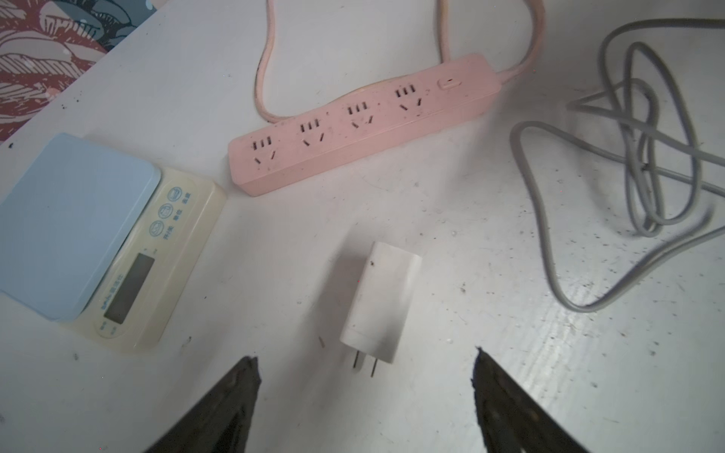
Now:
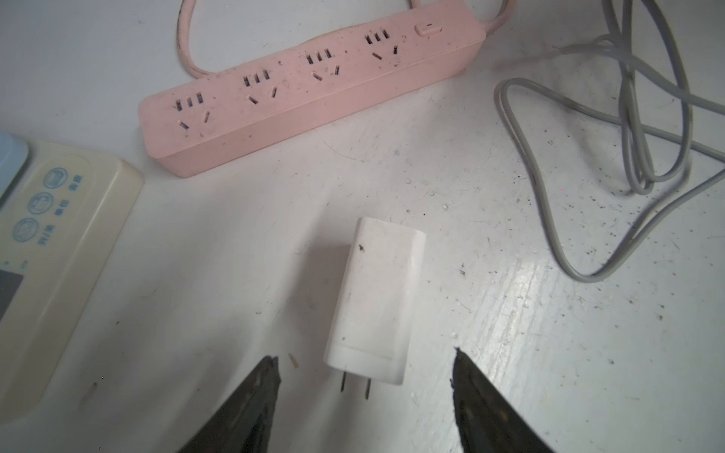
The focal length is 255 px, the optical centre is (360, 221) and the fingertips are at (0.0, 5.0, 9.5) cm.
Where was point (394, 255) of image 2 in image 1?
[395, 271]
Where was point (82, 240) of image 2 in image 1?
[189, 238]
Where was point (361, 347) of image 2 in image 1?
[365, 333]
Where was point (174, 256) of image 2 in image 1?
[244, 254]
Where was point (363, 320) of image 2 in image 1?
[368, 314]
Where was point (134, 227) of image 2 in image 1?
[219, 231]
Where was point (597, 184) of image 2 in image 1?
[603, 223]
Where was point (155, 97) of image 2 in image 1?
[239, 139]
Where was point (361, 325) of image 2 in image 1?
[366, 318]
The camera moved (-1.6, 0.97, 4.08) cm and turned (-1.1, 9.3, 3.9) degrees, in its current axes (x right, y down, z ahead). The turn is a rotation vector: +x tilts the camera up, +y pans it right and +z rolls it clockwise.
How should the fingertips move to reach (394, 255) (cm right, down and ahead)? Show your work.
Match in image 1: (395, 271)
Lens distortion: small
Without the rotation = (395, 271) rotated by (1.1, -9.3, -3.9) degrees = (356, 264)
Parallax in x = 356 − 394 = -38 px
Pixels from centre = 356 − 360 = -4 px
Depth = (focal length × move right − pixels from centre × move ahead) ÷ parallax = (255 × (-1.6) − (-4) × 4.08) ÷ (-38) = (-408 − (-16.32)) ÷ (-38) = -391.68 ÷ (-38) = 10.3 cm
Right of the camera = (x − centre x) × depth ÷ focal length = (394 − 360) × 10.3 ÷ 255 = 1.4 cm
Down from the camera = (y − centre y) × depth ÷ focal length = (255 − 221) × 10.3 ÷ 255 = 1.4 cm
From the fingertips = (right, down, depth) − fingertips = (1.4, 1.4, 10.3) − (0.0, 5.0, 9.5) = (1.4, -3.6, 0.8) cm
Between the fingers? no
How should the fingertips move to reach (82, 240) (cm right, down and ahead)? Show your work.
Match in image 1: (189, 238)
Lens distortion: small
Without the rotation = (189, 238) rotated by (1.1, -9.3, -3.9) degrees = (123, 250)
Parallax in x = 123 − 82 = 41 px
Pixels from centre = 123 − 360 = -237 px
Depth = (focal length × move right − pixels from centre × move ahead) ÷ parallax = (255 × (-1.6) − (-237) × 4.08) ÷ 41 = (-408 − (-966.96)) ÷ 41 = 558.96 ÷ 41 = 13.6 cm
Right of the camera = (x − centre x) × depth ÷ focal length = (82 − 360) × 13.6 ÷ 255 = -14.8 cm
Down from the camera = (y − centre y) × depth ÷ focal length = (240 − 221) × 13.6 ÷ 255 = 1.0 cm
From the fingertips = (right, down, depth) − fingertips = (-14.8, 1.0, 13.6) − (0.0, 5.0, 9.5) = (-14.8, -4.0, 4.1) cm
Between the fingers? no
